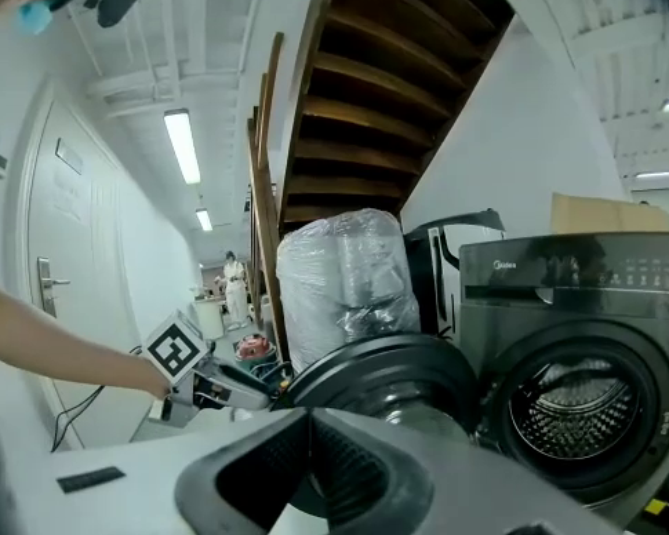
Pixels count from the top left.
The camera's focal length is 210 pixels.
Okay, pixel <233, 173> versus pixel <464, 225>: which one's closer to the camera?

Pixel <464, 225>.

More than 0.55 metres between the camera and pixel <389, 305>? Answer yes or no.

Yes.

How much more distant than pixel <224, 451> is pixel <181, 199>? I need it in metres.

Around 2.86 metres.

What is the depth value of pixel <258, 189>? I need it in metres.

Around 1.59 metres.

